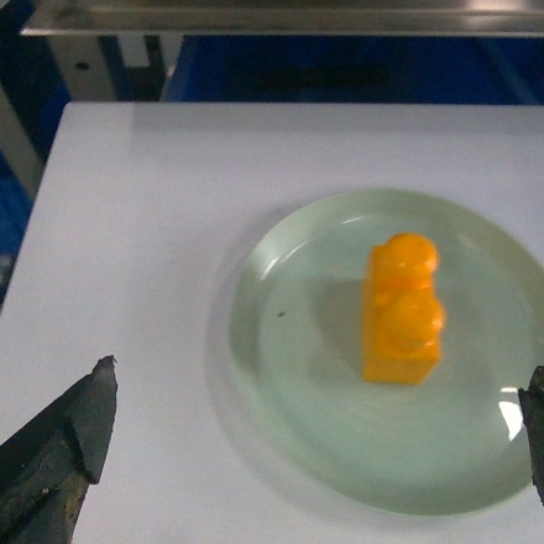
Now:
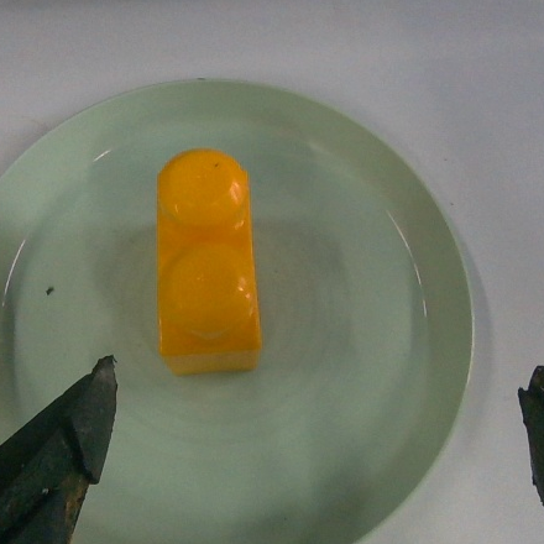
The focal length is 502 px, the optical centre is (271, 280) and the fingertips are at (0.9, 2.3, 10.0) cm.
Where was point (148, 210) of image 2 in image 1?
[348, 270]
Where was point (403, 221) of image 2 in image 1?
[529, 298]
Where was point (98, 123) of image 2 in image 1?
[320, 210]
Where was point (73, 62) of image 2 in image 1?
[299, 169]
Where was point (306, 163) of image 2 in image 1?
[455, 250]
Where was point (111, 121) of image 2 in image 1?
[329, 210]
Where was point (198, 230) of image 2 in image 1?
[410, 281]
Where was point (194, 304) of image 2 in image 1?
[408, 323]
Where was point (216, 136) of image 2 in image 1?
[397, 226]
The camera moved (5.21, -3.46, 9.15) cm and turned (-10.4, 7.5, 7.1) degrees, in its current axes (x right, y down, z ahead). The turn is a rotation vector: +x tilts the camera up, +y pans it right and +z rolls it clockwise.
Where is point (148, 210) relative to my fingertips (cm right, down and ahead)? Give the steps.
In image 1: (348, 270)
Lens distortion: small
Corrected for the turn = (348, 270) rotated by (10.4, -7.5, -7.1) degrees = (275, 173)
Disparity in x = 275 - 148 = 127 px
Pixels from centre = 275 - 271 = 4 px
Depth = (focal length * move right - pixels from centre * move ahead) / disparity = (502 * 5.21 - 4 * 9.15) / 127 = (2615.42 - 36.6) / 127 = 2578.82 / 127 = 20.3 cm
Right of the camera = (x - centre x) * depth / focal length = (148 - 271) * 20.3 / 502 = -5.0 cm
Down from the camera = (y - centre y) * depth / focal length = (210 - 280) * 20.3 / 502 = -2.8 cm
From the fingertips = (right, down, depth) - fingertips = (-5.0, -2.8, 20.3) - (0.9, 2.3, 10.0) = (-5.9, -5.1, 10.3) cm
Between the fingers? no
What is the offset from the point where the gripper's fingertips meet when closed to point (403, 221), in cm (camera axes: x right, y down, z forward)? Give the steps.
In image 1: (529, 298)
Lens distortion: small
Corrected for the turn = (529, 298) rotated by (10.4, -7.5, -7.1) degrees = (449, 181)
Disparity in x = 449 - 403 = 46 px
Pixels from centre = 449 - 271 = 178 px
Depth = (focal length * move right - pixels from centre * move ahead) / disparity = (502 * 5.21 - 178 * 9.15) / 46 = (2615.42 - 1628.7) / 46 = 986.72 / 46 = 21.5 cm
Right of the camera = (x - centre x) * depth / focal length = (403 - 271) * 21.5 / 502 = 5.7 cm
Down from the camera = (y - centre y) * depth / focal length = (221 - 280) * 21.5 / 502 = -2.5 cm
From the fingertips = (right, down, depth) - fingertips = (5.7, -2.5, 21.5) - (0.9, 2.3, 10.0) = (4.8, -4.8, 11.5) cm
Between the fingers? no
